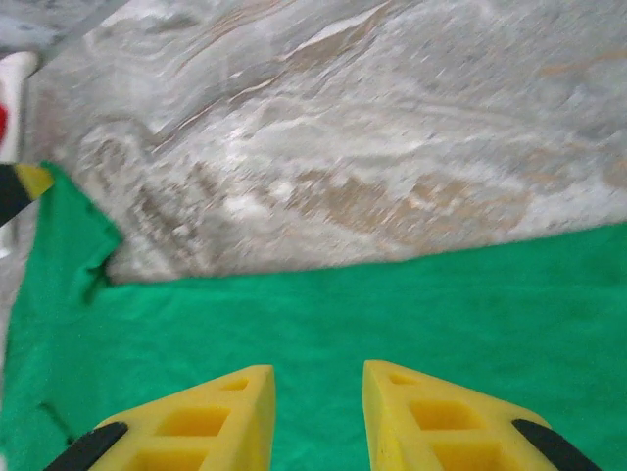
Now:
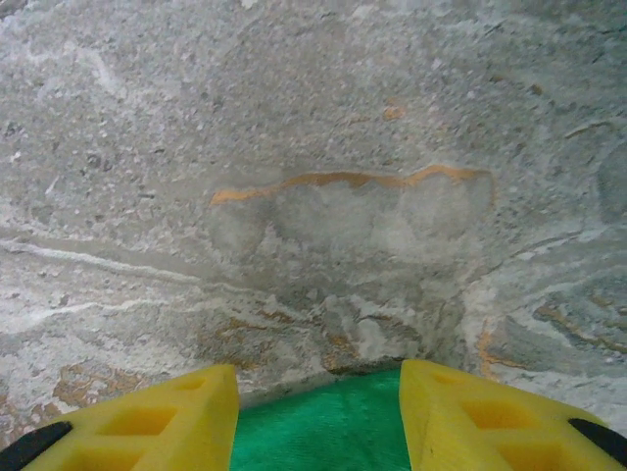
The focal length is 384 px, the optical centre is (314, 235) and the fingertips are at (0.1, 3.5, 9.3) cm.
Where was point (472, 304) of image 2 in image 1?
out of view
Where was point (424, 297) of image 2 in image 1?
out of view
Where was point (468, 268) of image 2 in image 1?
out of view
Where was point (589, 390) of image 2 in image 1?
out of view
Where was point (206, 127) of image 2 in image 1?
[545, 30]
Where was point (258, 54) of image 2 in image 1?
out of view
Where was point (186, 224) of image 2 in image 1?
[520, 88]
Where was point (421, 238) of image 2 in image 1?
out of view
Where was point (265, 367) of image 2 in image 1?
[555, 181]
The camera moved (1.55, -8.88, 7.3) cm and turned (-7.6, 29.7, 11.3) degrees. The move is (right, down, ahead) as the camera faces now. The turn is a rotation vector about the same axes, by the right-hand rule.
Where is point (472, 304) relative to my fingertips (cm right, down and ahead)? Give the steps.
Same point in image 1: out of view, so can't triangulate
Depth by eye ≈ 9.5 cm
Right of the camera = (x − centre x) × depth ÷ focal length = (472 − 314) × 9.5 ÷ 384 = 3.9 cm
Down from the camera = (y − centre y) × depth ÷ focal length = (304 − 235) × 9.5 ÷ 384 = 1.7 cm
Offset = (right, down, depth) − fingertips = (3.9, 1.7, 9.5) − (0.1, 3.5, 9.3) = (3.8, -1.8, 0.2) cm
If I closed now, would that point be between the fingertips? maybe
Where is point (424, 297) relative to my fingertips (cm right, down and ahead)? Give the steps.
Same point in image 1: out of view, so can't triangulate
Depth by eye ≈ 9.5 cm
Right of the camera = (x − centre x) × depth ÷ focal length = (424 − 314) × 9.5 ÷ 384 = 2.7 cm
Down from the camera = (y − centre y) × depth ÷ focal length = (297 − 235) × 9.5 ÷ 384 = 1.5 cm
Offset = (right, down, depth) − fingertips = (2.7, 1.5, 9.5) − (0.1, 3.5, 9.3) = (2.6, -2.0, 0.2) cm
If I closed now, would that point be between the fingertips? maybe
